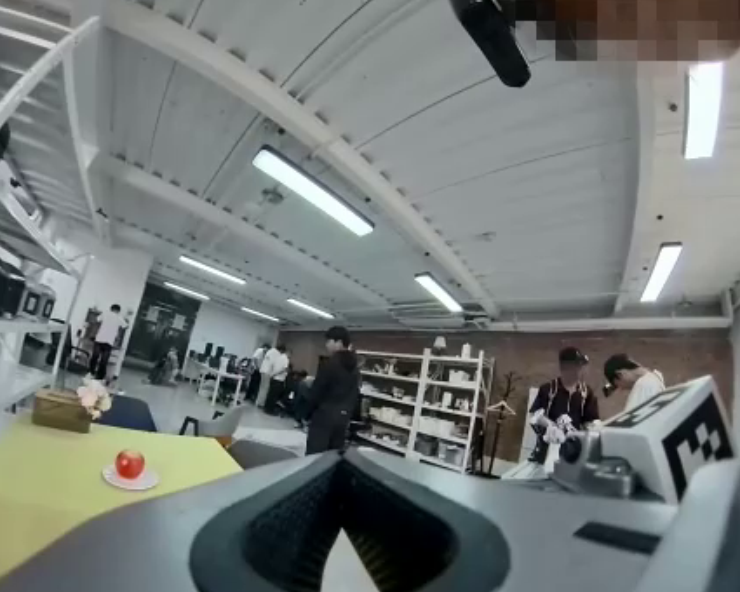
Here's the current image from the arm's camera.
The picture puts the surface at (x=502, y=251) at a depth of 302 cm.
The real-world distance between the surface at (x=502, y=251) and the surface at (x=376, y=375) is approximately 322 cm.
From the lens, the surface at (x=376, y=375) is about 503 cm away.
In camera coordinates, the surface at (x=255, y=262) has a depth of 447 cm.
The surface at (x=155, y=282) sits 487 cm from the camera.
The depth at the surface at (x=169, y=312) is 500 cm.
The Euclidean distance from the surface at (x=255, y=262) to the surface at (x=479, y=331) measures 426 cm.
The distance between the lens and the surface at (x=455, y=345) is 482 cm.
